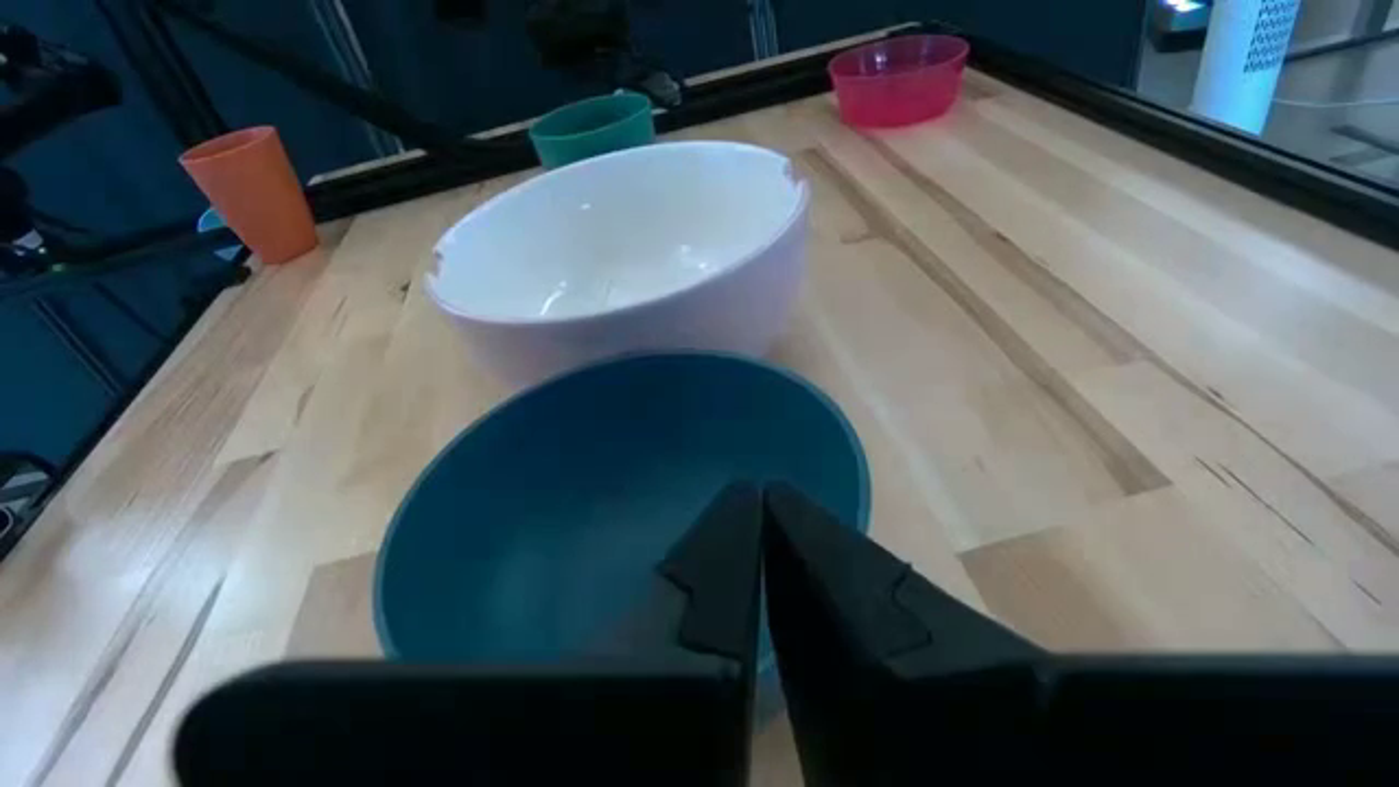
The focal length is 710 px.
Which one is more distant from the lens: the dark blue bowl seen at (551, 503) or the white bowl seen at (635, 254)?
white bowl
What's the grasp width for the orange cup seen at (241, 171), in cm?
6.8
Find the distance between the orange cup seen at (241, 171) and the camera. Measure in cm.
58.6
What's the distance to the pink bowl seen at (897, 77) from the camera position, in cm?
58.6
